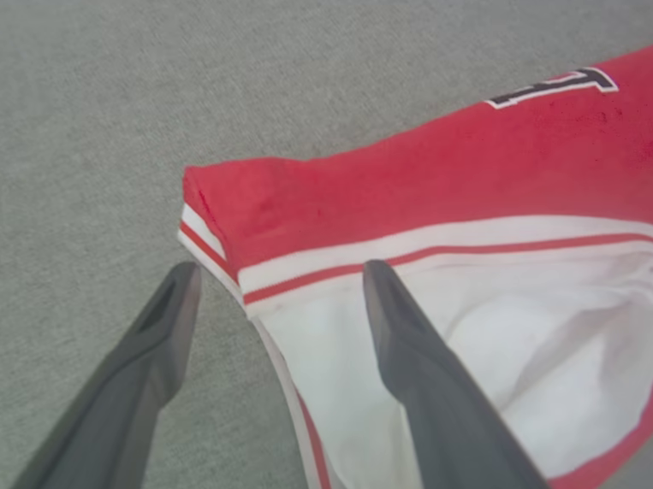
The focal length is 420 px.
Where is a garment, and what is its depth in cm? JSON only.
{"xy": [602, 216], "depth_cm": 18.8}
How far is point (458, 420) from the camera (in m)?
0.065
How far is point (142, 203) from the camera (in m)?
0.193
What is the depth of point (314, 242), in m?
0.180
